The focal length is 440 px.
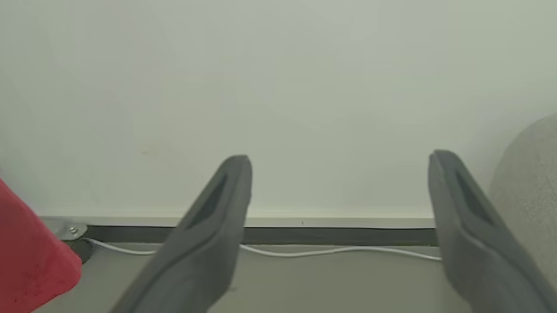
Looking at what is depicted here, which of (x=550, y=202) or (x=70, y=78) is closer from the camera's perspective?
(x=550, y=202)

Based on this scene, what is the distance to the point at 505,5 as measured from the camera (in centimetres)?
54.1

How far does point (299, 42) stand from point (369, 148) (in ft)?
0.693

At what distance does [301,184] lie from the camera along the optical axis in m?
0.805

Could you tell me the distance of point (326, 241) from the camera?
0.851 m

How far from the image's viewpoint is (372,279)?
2.519 feet

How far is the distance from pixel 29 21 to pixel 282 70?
1.386ft

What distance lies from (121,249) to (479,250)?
987 millimetres

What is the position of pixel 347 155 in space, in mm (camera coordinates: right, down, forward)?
(116, -2, 744)

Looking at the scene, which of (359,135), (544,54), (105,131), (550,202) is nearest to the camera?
(550,202)

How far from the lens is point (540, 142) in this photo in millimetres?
431

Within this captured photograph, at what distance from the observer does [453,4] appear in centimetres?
55.8

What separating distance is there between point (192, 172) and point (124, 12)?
305 millimetres

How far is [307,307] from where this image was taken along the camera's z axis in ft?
2.457

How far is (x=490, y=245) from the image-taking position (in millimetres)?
78

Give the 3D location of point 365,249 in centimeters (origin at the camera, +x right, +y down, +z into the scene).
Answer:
(16.3, 17.4, 82.6)

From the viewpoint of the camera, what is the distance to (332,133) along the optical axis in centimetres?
72.6

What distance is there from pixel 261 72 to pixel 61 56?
1.139 ft

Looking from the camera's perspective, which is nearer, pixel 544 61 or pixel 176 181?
pixel 544 61

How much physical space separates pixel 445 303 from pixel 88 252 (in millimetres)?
702

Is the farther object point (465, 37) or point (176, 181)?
point (176, 181)

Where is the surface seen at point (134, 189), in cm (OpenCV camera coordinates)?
(-28.1, 6.3, 91.8)

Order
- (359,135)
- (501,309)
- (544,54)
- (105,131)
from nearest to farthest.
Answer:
(501,309) < (544,54) < (359,135) < (105,131)
